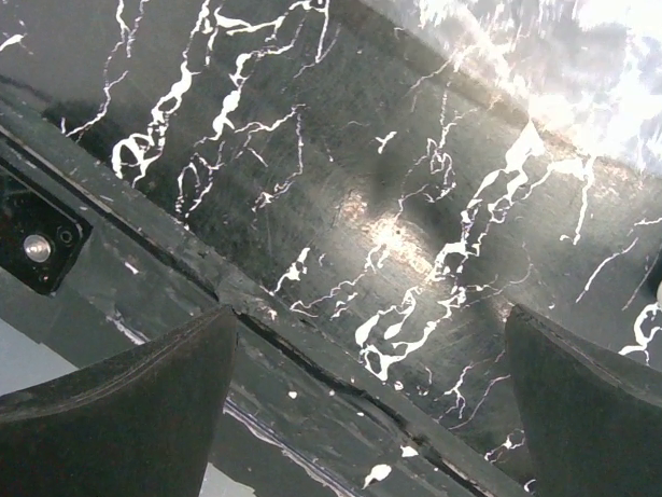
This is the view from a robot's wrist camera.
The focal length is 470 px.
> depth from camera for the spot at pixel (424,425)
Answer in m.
roughly 0.337 meters
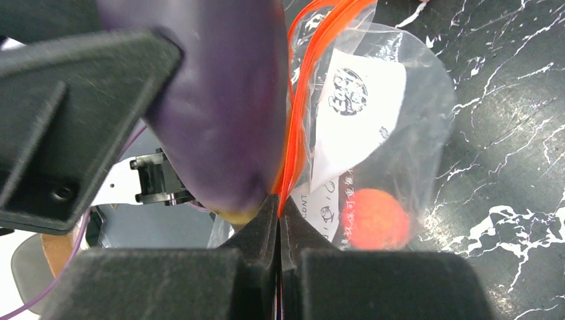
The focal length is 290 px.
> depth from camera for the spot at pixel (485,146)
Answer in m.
roughly 0.300 meters
